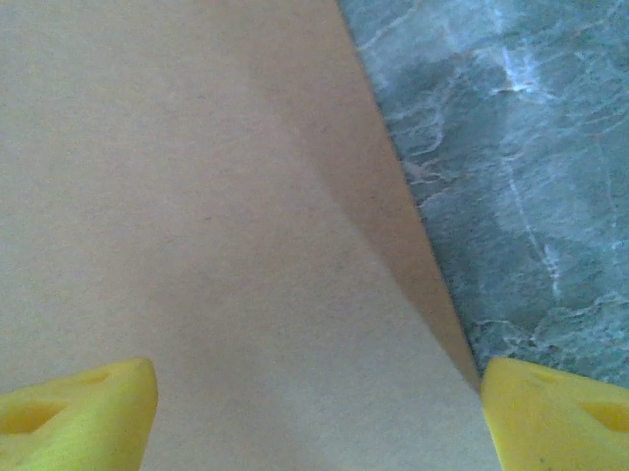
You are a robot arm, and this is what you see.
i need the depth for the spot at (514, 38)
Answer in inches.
Roughly 2.9 in.

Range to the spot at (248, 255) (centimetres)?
Roughly 10.0 cm.

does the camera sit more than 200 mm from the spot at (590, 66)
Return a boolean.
False

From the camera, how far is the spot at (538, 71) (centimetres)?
Roughly 7.3 cm.

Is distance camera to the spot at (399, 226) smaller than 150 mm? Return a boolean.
True

